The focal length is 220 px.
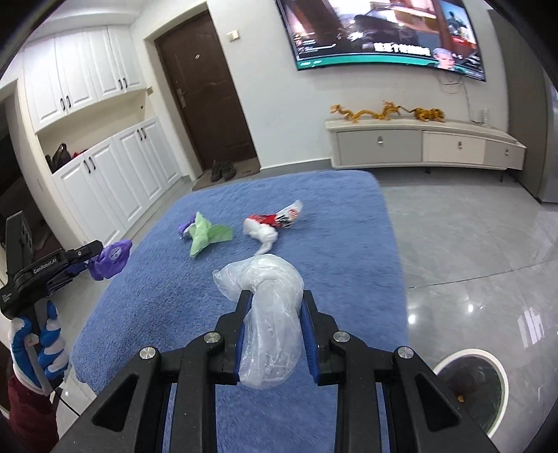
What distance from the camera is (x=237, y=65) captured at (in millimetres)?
1165

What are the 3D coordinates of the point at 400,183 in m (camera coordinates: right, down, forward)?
(0.852, -0.405, 1.243)

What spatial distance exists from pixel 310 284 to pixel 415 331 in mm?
574

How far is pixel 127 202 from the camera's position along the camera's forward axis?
5.192ft

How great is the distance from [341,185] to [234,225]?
244 millimetres

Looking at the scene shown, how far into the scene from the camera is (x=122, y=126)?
64.20 inches

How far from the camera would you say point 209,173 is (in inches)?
92.87

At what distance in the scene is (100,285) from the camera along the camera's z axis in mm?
1245

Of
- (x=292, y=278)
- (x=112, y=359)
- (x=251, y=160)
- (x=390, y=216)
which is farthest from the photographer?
(x=251, y=160)

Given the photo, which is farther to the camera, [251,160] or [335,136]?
[251,160]

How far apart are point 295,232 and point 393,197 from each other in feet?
3.515

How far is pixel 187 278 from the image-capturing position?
346 millimetres

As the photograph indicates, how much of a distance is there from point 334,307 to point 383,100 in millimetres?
1572

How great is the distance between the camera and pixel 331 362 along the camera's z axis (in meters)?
0.069

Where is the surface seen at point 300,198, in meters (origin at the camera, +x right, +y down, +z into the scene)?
(0.053, -0.092, 0.442)

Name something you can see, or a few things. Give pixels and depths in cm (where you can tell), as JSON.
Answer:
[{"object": "green paper", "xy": [206, 235], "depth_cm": 37.4}, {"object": "clear plastic bag", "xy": [269, 307]}, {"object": "round white-rimmed trash bin", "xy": [470, 387]}, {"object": "purple wrapper", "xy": [113, 260], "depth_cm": 21.8}]

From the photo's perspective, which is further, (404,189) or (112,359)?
(404,189)

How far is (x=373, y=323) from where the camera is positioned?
0.677 ft
